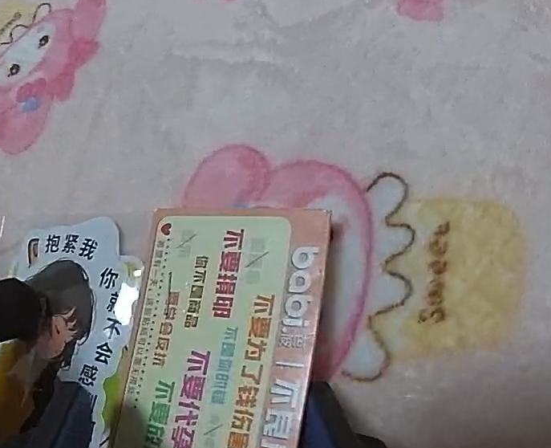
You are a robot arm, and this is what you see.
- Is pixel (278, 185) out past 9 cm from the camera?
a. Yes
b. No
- a
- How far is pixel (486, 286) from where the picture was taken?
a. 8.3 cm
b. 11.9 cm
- b
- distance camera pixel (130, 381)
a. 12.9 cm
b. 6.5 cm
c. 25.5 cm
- a
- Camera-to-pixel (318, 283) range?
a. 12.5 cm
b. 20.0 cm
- a
